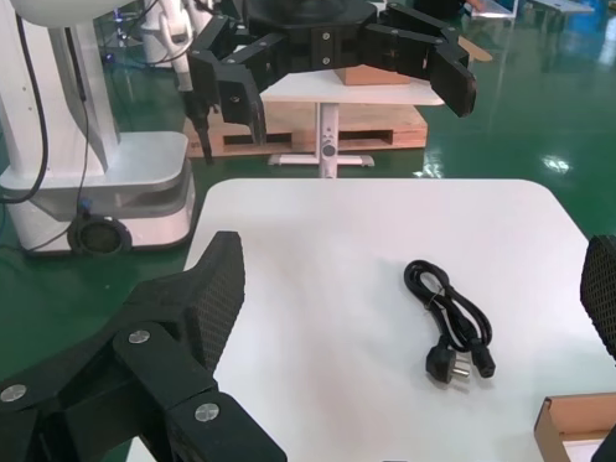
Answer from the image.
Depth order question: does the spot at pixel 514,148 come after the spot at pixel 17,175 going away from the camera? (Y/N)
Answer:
Y
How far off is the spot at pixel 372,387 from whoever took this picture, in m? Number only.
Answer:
0.58
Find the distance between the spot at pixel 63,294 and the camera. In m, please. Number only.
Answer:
2.04
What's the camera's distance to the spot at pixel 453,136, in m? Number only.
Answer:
3.05
